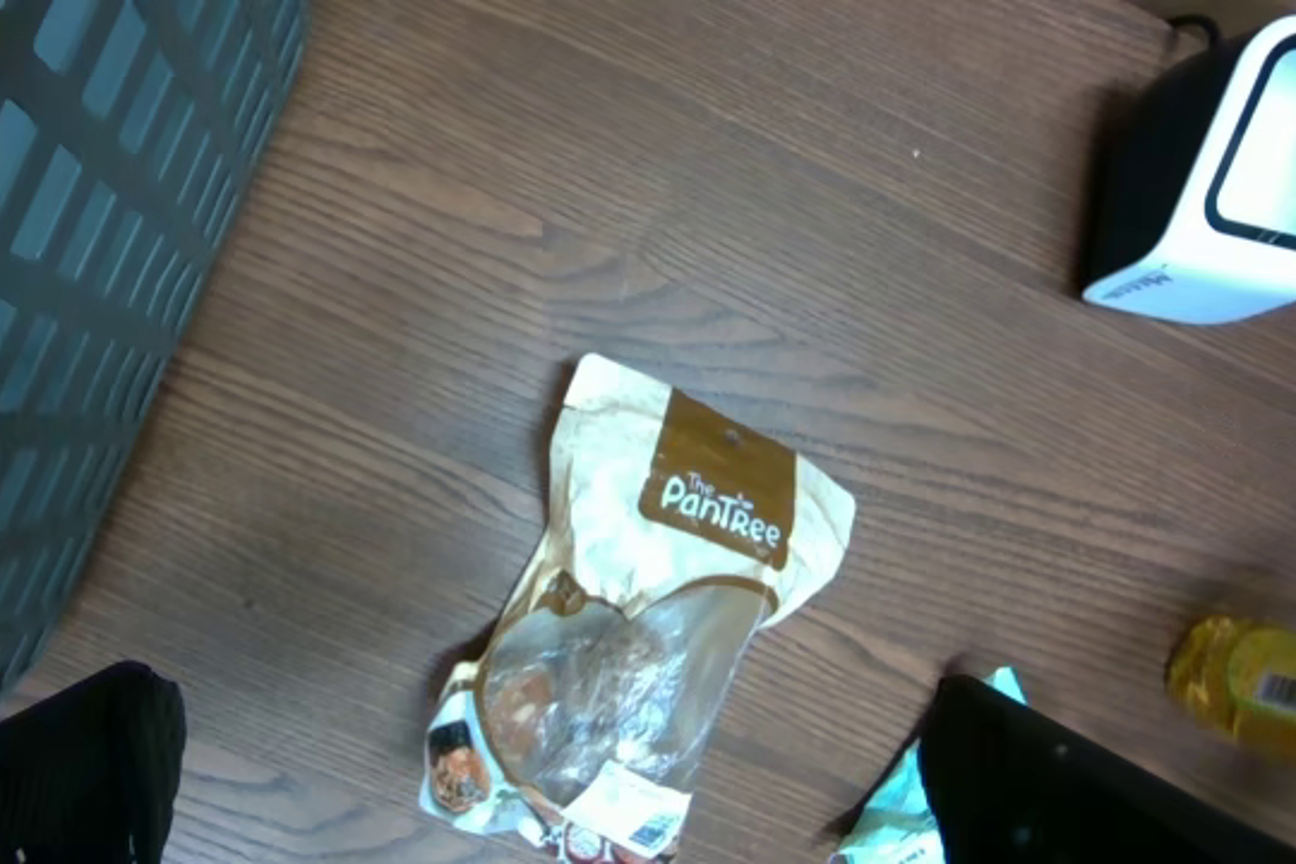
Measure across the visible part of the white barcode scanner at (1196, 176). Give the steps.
Real size: about 13.0 cm
Opposite edges: (1196, 56), (1196, 322)
Apparent size = 322 - 56 = 266 px
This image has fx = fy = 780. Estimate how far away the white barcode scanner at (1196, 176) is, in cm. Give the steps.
Distance = focal length * real size / apparent size = 780 * 13.0 / 266 = 38.1 cm
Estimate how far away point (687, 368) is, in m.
0.386
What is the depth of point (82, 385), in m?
0.250
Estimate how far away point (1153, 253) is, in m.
0.363
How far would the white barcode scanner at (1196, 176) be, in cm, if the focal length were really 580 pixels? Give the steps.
Distance = focal length * real size / apparent size = 580 * 13.0 / 266 = 28.3 cm
